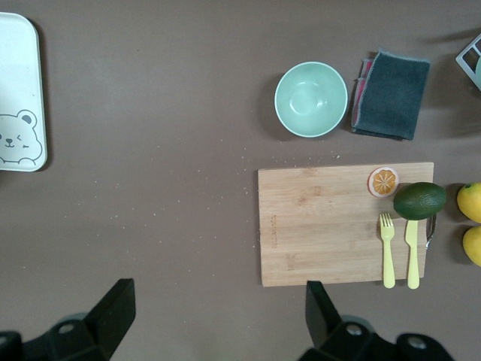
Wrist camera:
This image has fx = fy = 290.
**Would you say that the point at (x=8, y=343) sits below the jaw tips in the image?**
yes

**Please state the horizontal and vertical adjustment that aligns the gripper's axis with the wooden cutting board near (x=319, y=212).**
right: 16.2 centimetres / down: 4.4 centimetres

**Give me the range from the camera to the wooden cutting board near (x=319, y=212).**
55.3 centimetres

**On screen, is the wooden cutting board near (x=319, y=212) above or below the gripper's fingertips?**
above

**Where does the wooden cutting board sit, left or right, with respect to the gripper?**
right

